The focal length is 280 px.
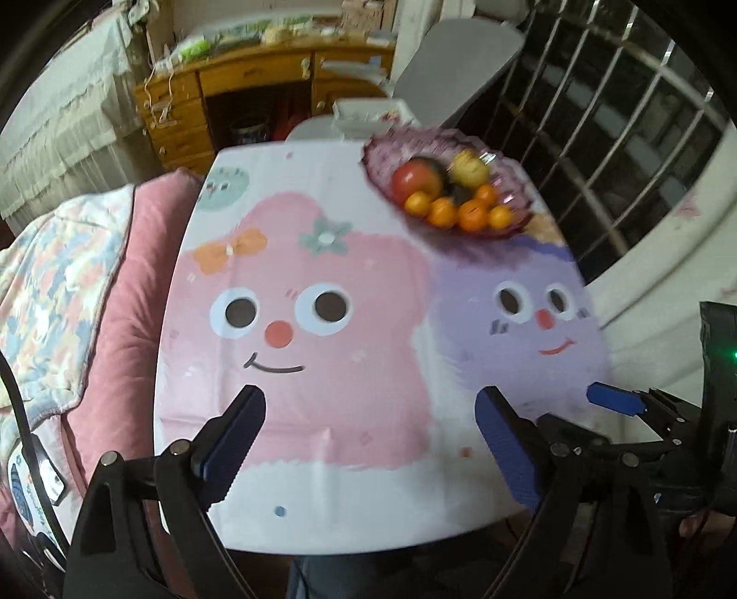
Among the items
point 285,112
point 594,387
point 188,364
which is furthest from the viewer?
point 285,112

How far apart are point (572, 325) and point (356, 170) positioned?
44.1 centimetres

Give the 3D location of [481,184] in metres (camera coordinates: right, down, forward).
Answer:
(0.181, -0.204, 0.392)

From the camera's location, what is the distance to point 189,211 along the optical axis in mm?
608

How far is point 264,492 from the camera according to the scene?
240 millimetres

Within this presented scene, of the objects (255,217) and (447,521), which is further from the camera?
(255,217)

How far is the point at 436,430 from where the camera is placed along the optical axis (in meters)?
0.286

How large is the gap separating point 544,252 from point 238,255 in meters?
0.487

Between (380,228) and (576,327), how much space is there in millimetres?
344

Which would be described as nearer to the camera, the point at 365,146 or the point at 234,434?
the point at 234,434

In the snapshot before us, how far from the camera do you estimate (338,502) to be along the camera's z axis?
0.802 ft

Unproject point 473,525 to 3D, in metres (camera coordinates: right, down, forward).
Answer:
(0.121, 0.243, 0.239)

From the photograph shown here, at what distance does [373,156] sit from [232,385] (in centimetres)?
36.6

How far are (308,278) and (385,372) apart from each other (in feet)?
0.485

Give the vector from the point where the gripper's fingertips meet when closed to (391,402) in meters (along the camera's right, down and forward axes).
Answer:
(0.027, 0.062, 0.164)

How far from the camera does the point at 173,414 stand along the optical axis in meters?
0.259

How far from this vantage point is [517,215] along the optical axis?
36.5cm

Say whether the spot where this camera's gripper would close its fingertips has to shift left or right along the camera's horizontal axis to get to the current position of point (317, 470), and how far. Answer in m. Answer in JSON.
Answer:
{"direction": "left", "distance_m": 0.051}

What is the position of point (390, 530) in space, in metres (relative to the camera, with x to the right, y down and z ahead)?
(0.025, 0.230, 0.235)

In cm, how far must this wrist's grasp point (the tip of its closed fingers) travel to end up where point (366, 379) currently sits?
17.7

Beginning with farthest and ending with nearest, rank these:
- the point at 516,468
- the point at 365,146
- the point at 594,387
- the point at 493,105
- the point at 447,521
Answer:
the point at 493,105
the point at 365,146
the point at 447,521
the point at 594,387
the point at 516,468

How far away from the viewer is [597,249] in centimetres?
45.7

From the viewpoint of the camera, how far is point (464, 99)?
1.599ft

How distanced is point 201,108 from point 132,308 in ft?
3.308

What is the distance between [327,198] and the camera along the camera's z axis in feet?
1.347

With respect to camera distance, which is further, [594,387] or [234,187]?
[234,187]

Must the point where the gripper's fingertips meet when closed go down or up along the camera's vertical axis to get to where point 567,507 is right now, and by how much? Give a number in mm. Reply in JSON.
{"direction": "down", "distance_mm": 16}
